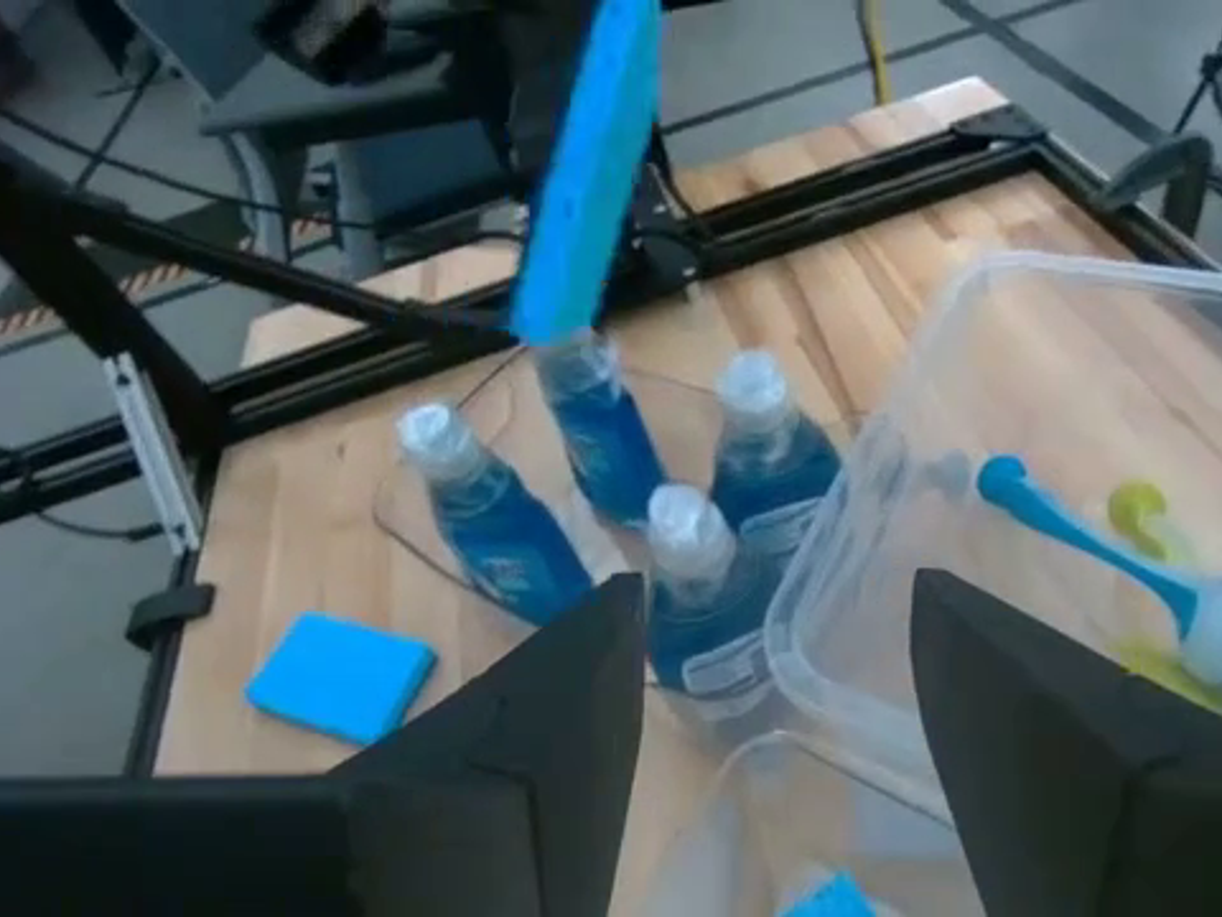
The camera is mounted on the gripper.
Tapping the blue sponge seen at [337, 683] on its left edge sends it which way, toward the centre or away from the centre of the image? Format: JSON -> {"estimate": "toward the centre"}
The blue sponge never gets reached by a sideways scan starting at the image centre if the scan goes which way, right or left? Format: JSON -> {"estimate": "right"}
